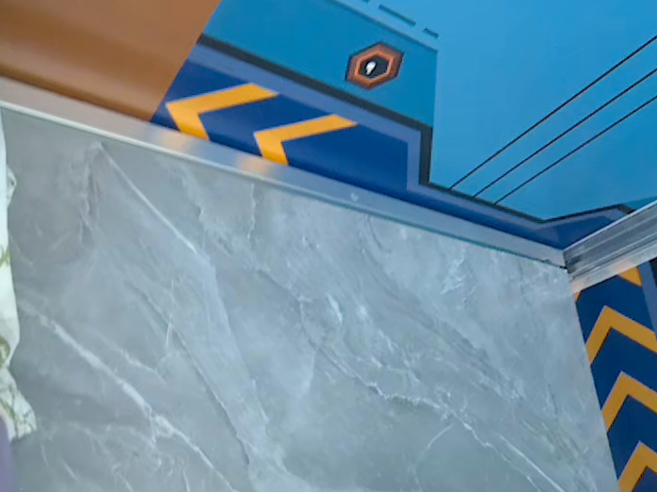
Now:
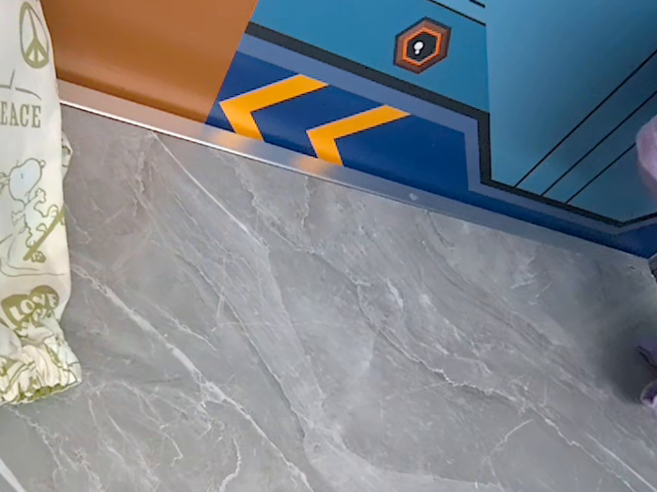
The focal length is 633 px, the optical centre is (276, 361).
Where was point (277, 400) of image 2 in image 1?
[223, 428]
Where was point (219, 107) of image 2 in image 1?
[165, 108]
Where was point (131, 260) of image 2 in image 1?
[78, 290]
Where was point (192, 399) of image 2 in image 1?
[143, 435]
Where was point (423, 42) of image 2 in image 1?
[375, 63]
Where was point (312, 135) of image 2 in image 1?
[259, 137]
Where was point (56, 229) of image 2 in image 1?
[1, 270]
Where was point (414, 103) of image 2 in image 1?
[362, 115]
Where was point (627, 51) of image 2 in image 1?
[565, 83]
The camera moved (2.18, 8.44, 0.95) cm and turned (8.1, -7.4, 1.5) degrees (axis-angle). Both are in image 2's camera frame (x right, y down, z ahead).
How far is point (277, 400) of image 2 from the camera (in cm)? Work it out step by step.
Same point in image 1: (223, 428)
Lens distortion: small
With the camera's turn undone = (223, 428) rotated by (-8.1, 7.4, -1.5) degrees = (308, 521)
Shift in y = 521 − 400 = 121 px
Pixels from centre = 521 − 361 = 160 px
Depth = (focal length × move down − pixels from centre × move ahead) ÷ shift = (633 × 8.44 − 160 × 0.95) ÷ 121 = (5342.52 − 152) ÷ 121 = 5190.52 ÷ 121 = 42.9 cm
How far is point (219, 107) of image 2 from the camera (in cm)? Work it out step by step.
Same point in image 1: (165, 108)
Lens distortion: small, but non-square pixels can throw off triangulation
Depth by eye ≈ 53.3 cm
